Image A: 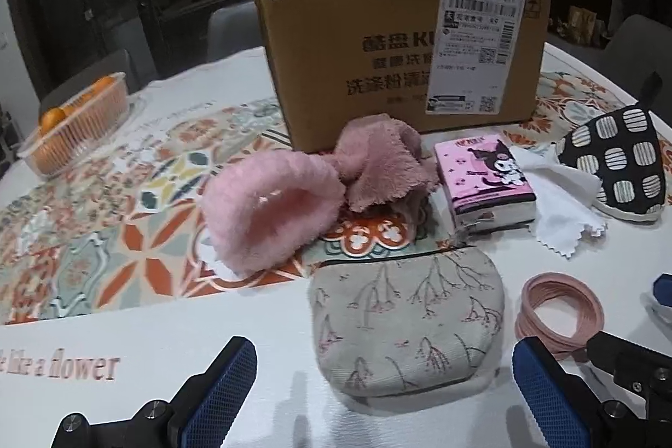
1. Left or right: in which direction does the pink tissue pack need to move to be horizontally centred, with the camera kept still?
left
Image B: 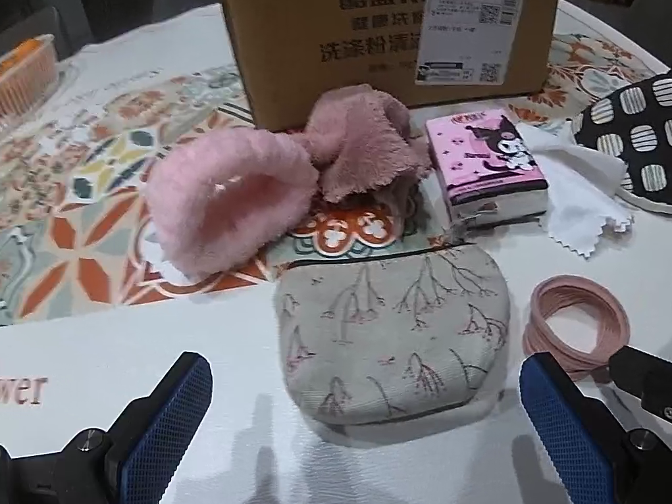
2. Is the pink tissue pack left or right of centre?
right
